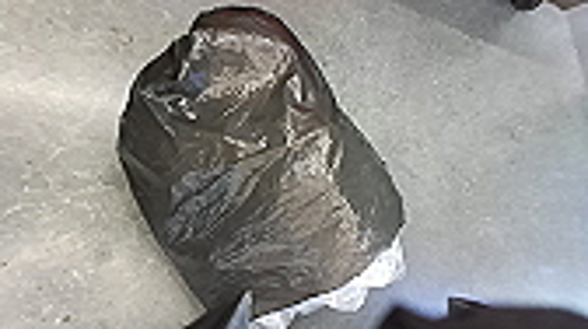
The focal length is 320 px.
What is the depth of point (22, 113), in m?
0.391
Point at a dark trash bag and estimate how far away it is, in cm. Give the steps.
Position in the image: (267, 197)
Endpoints: (167, 51), (330, 288)
Span in pixels = √((330 - 167)² + (288 - 51)²) = 288 px
Actual span ≈ 29.0 cm
Distance from the camera = focal length · actual span / span in pixels = 320 · 29.0 / 288 = 32.2 cm
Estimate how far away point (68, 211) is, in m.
0.397
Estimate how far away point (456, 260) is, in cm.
74.4
